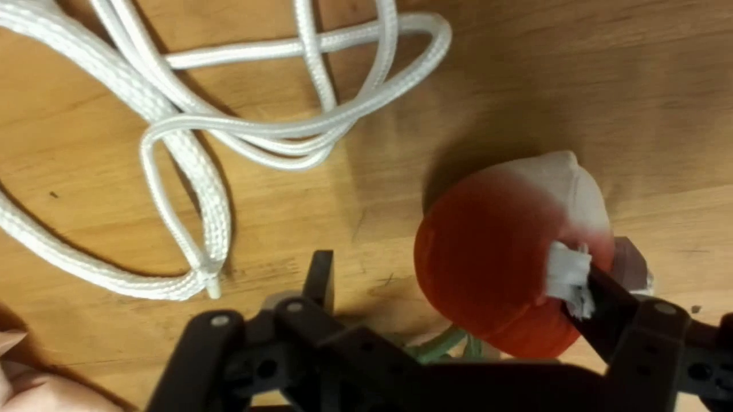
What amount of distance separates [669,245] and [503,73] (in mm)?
121

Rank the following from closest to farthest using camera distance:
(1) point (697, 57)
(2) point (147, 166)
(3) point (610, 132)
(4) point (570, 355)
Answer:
1. (1) point (697, 57)
2. (3) point (610, 132)
3. (2) point (147, 166)
4. (4) point (570, 355)

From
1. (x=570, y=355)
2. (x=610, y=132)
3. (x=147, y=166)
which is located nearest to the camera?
(x=610, y=132)

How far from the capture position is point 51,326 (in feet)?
1.04

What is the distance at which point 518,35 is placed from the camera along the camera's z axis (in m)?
0.16

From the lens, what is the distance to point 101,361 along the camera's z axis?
335 mm

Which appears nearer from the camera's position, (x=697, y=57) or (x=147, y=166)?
(x=697, y=57)

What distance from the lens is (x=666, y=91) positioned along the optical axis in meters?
0.16

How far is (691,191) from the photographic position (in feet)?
0.60

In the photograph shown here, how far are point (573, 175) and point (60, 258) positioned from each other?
27.9 cm

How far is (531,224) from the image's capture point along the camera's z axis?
14.8 centimetres

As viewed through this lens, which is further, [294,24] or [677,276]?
[677,276]

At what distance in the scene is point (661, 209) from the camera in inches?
7.49

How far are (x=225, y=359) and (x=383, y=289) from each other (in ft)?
0.50

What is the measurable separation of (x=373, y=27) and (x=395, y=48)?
0.45 inches

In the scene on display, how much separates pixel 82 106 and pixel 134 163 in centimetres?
3.4

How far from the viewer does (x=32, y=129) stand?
0.21 m

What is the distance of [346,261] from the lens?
0.768 feet

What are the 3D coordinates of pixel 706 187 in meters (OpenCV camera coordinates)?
(0.146, -0.009, 0.181)

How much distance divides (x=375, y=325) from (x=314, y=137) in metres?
0.13

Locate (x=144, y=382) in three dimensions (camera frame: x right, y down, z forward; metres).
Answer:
(-0.183, 0.143, 0.345)

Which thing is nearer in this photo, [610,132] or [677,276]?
[610,132]

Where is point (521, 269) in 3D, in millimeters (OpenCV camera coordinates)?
(54, 22, 148)
